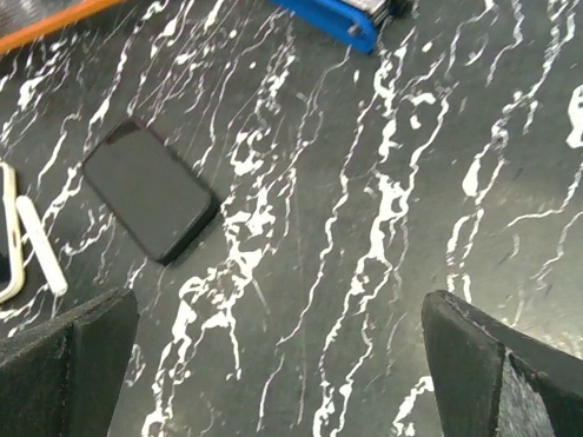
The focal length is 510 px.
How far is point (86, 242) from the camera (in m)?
0.460
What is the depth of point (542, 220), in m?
0.326
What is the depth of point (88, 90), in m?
0.531
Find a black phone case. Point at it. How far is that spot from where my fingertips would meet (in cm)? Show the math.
Where the fingertips would meet: at (276, 300), depth ~ 14.9 cm
Black phone case: at (161, 204), depth ~ 42.7 cm
Forward = object depth - fingertip depth = 42.7 - 14.9 = 27.8 cm
Right of the fingertips ~ -11.1 cm
Down from the fingertips ~ -4.7 cm
Distance = sqrt(forward**2 + right**2 + down**2) = sqrt(27.8**2 + (-11.1)**2 + (-4.7)**2) = 30.3 cm
